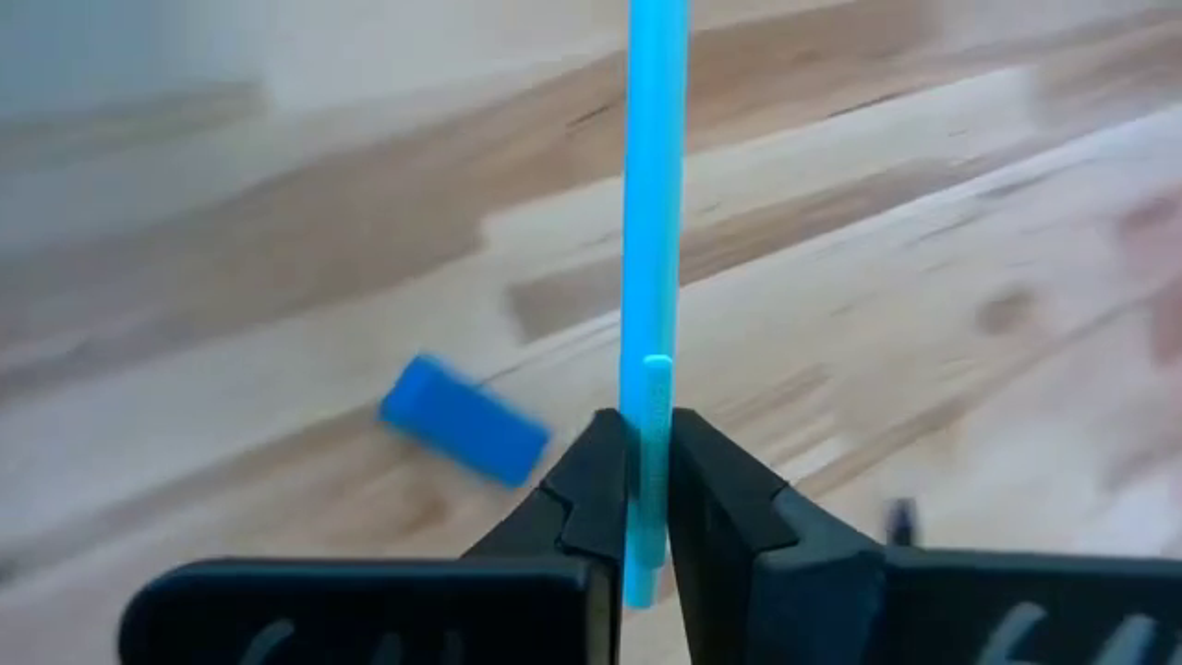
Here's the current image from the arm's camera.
1. Tell me how long the blue eraser near (436, 405) is, end to end. I need it in m.
About 0.05 m
2. How broad is the blue eraser near (436, 405)? I need it in m.
About 0.02 m
3. Find the distance between the blue eraser near (436, 405) and the camera. I need it in m.
About 0.19 m
